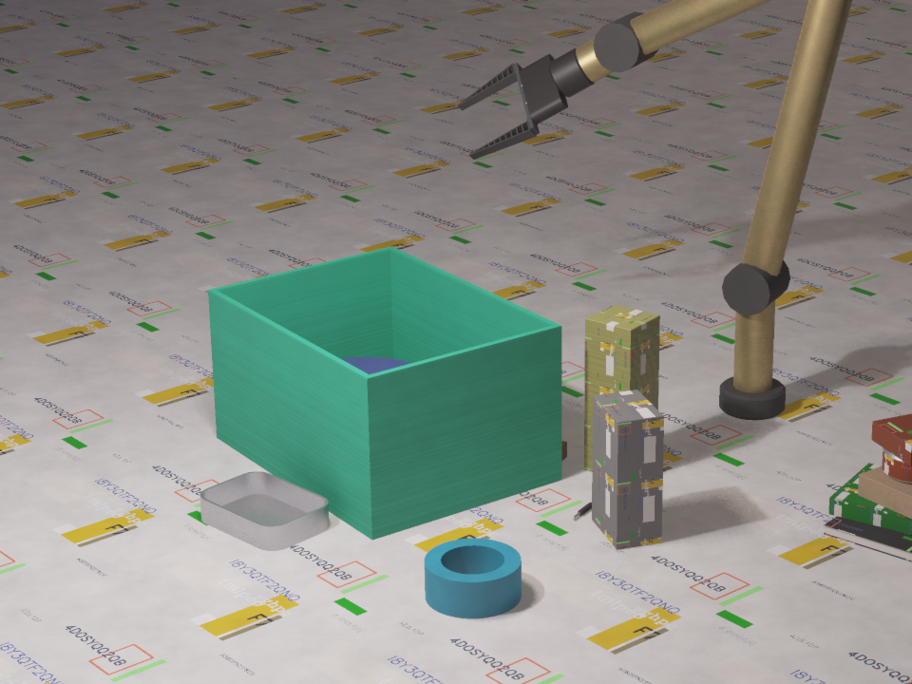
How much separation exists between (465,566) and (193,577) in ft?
1.10

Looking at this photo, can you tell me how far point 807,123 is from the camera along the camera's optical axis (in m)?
2.99

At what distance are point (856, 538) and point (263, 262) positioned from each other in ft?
4.51

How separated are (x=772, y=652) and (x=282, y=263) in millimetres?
1511

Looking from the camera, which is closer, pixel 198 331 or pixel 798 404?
pixel 798 404

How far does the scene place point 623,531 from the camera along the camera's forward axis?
9.129ft

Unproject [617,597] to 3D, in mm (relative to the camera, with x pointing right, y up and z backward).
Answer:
(192, -304, -2674)

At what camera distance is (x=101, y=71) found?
506.1 centimetres

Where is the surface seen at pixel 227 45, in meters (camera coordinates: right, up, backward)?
(-0.537, 0.698, -5.277)

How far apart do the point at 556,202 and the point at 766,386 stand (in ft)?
3.37

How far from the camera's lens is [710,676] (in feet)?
8.18

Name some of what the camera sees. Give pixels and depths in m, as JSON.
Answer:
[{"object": "tray", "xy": [264, 510], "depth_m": 2.904}]

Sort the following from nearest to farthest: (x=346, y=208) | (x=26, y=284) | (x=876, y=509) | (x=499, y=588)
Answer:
(x=499, y=588) → (x=876, y=509) → (x=26, y=284) → (x=346, y=208)

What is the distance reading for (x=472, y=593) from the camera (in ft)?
8.58

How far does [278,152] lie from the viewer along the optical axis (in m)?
4.44

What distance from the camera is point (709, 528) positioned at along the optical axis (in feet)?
9.32

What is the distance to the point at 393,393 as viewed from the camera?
2.78 meters

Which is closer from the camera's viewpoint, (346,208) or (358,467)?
(358,467)
